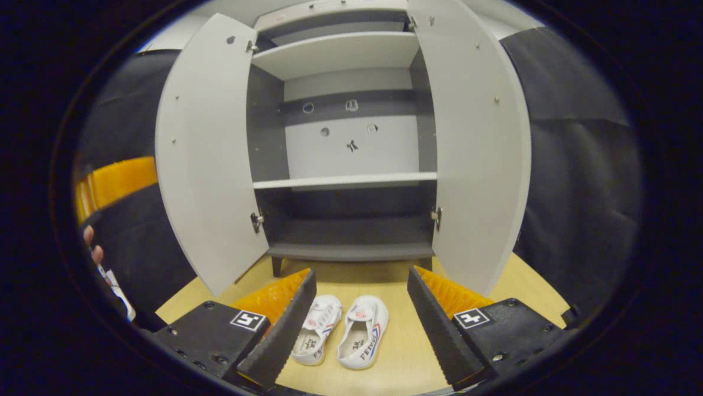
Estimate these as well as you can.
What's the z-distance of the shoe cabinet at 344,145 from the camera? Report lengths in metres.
About 0.664 metres
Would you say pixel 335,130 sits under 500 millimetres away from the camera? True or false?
False
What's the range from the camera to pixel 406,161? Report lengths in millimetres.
About 654 millimetres
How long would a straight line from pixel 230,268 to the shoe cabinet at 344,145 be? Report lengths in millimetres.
About 567 millimetres
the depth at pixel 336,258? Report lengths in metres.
About 0.449 metres
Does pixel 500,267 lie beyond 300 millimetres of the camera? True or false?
False
